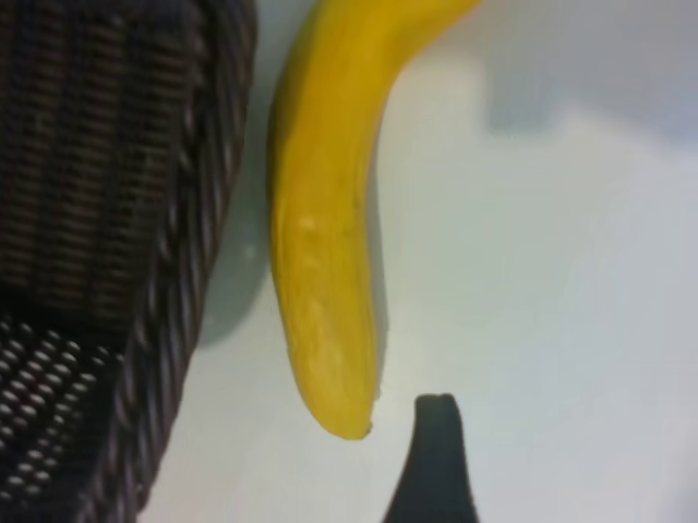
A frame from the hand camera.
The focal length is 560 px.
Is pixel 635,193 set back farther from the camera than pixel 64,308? no
